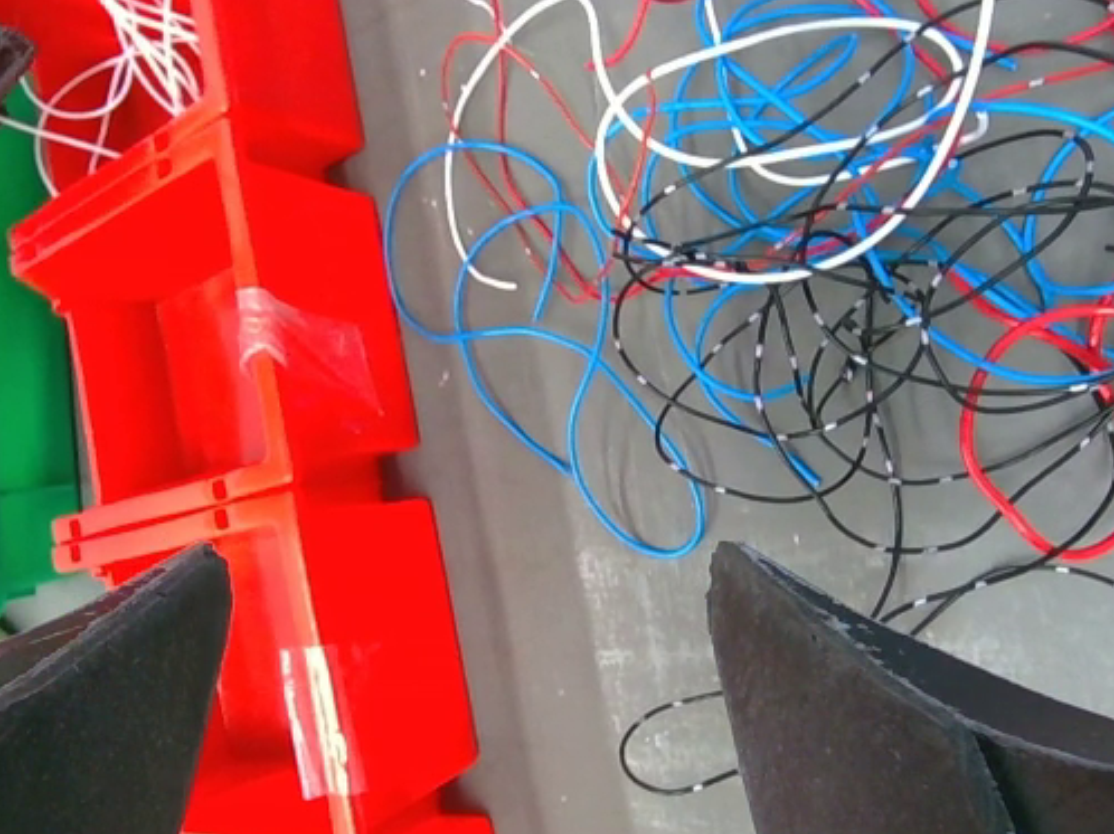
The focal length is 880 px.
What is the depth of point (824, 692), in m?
0.099
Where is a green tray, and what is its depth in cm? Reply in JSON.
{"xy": [25, 376], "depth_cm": 44.8}
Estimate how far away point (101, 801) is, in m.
0.098
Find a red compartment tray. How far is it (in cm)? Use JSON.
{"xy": [144, 253], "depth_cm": 35.5}
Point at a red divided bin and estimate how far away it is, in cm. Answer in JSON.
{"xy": [343, 723], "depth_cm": 26.7}
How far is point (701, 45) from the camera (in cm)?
26.9
